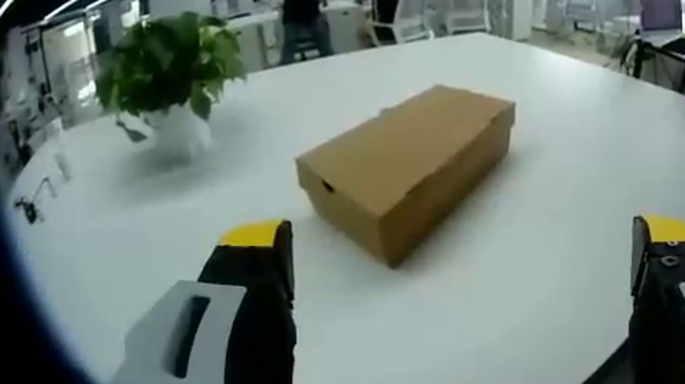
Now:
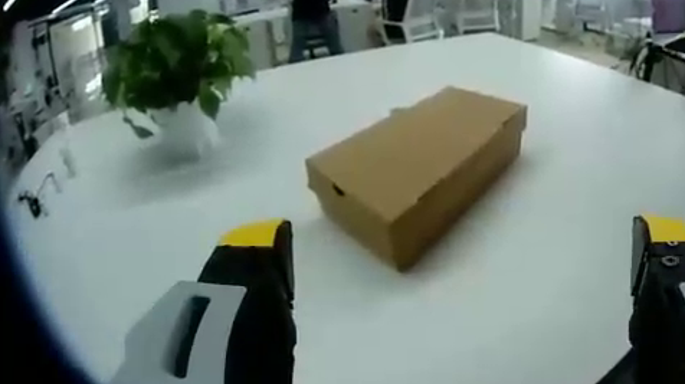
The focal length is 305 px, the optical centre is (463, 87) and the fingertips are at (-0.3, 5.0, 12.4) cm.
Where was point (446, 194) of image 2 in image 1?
[435, 191]
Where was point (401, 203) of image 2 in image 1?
[389, 198]
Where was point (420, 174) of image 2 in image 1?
[409, 170]
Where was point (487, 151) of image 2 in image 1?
[474, 148]
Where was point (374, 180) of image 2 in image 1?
[363, 177]
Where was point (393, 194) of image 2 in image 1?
[382, 190]
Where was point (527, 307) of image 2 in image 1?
[518, 303]
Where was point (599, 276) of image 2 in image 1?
[591, 275]
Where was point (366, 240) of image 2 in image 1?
[358, 238]
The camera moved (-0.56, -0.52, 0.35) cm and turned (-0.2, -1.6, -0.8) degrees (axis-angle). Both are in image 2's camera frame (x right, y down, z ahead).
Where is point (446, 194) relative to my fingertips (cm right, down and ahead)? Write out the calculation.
Match in image 1: (435, 191)
Lens distortion: small
With the camera's turn undone = (435, 191) rotated by (0.2, 1.6, 0.8) degrees = (442, 189)
Disparity in y = 189 − 194 = -5 px, too small to triangulate
Estimated depth ≈ 32.4 cm
Right of the camera ≈ -1.8 cm
Down from the camera ≈ 11.9 cm
Offset = (right, down, depth) − fingertips = (-1.8, 11.9, 32.4) − (-0.3, 5.0, 12.4) = (-1.5, 6.9, 20.0) cm
Between the fingers? no
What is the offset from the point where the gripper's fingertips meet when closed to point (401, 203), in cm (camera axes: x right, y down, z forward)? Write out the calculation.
Match in image 1: (389, 198)
Lens distortion: small
With the camera's turn undone = (389, 198) rotated by (0.2, 1.6, 0.8) degrees = (397, 195)
Disparity in y = 195 − 203 = -8 px, too small to triangulate
Estimated depth ≈ 27.2 cm
Right of the camera ≈ -5.9 cm
Down from the camera ≈ 11.0 cm
Offset = (right, down, depth) − fingertips = (-5.9, 11.0, 27.2) − (-0.3, 5.0, 12.4) = (-5.6, 6.0, 14.8) cm
Between the fingers? no
